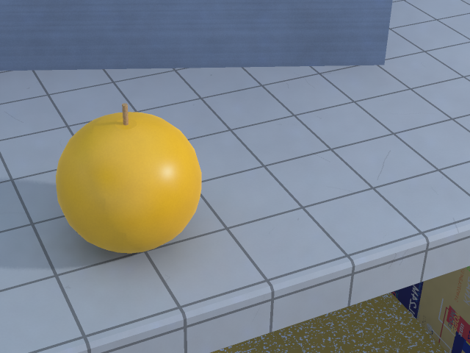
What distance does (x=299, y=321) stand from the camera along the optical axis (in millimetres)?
410

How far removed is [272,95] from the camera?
54.7cm

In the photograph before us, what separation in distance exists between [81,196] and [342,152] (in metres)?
0.177

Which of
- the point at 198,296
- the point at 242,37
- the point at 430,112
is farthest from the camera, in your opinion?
the point at 242,37

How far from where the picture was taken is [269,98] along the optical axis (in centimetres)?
54.3

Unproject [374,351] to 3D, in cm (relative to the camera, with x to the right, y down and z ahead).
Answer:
(23.2, 29.2, 139.2)

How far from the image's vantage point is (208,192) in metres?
0.453

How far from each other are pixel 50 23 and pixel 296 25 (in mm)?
164

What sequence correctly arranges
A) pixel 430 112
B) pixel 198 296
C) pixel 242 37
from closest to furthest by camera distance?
pixel 198 296
pixel 430 112
pixel 242 37

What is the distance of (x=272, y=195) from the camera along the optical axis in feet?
1.483

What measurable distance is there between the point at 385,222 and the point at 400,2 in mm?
309

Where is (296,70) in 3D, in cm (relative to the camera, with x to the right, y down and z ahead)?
(4.2, -7.3, 57.8)

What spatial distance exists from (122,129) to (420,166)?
0.610 feet

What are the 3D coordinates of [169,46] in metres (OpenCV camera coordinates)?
(-0.045, -0.088, 0.569)

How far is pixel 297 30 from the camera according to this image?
0.569 meters

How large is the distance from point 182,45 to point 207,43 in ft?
0.056

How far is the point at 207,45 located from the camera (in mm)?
571

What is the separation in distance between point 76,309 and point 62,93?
210 mm

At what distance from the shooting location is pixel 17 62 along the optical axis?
0.568 meters

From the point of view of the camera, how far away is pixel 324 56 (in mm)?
581

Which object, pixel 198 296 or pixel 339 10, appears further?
pixel 339 10

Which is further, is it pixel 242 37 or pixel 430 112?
pixel 242 37
